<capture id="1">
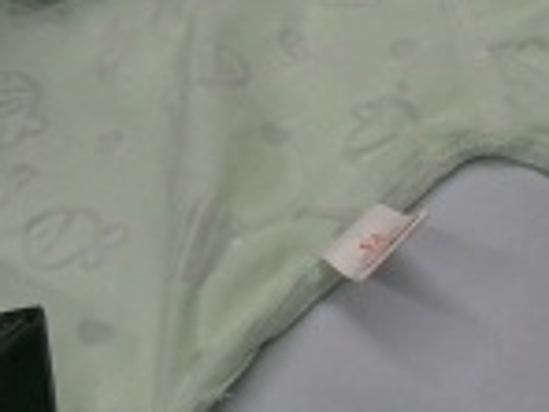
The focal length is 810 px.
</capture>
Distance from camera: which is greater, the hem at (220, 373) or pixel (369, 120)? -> pixel (369, 120)
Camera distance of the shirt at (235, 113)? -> 22.9 cm
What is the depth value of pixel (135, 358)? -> 18.7 cm
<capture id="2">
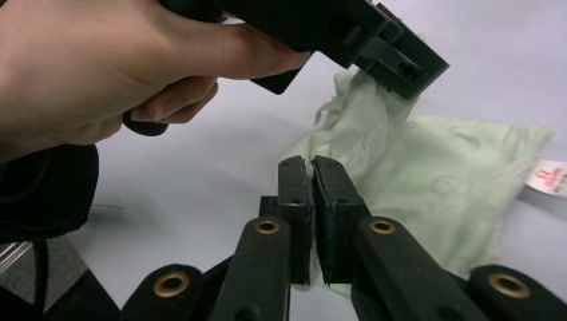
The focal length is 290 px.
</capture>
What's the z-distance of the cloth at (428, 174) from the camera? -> 15.7 cm
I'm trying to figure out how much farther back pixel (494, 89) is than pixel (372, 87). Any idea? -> 6.1 cm
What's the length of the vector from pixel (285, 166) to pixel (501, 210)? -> 10.5 cm
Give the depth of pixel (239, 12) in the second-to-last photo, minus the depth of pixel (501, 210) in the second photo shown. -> 13.1 cm
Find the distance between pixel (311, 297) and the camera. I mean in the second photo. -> 14.1 cm
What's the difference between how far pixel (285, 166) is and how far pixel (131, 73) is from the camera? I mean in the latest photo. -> 3.9 cm
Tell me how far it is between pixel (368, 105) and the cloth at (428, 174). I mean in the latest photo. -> 5.5 cm
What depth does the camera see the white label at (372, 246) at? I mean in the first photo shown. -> 17.6 cm
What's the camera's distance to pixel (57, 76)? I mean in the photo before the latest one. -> 27.5 cm
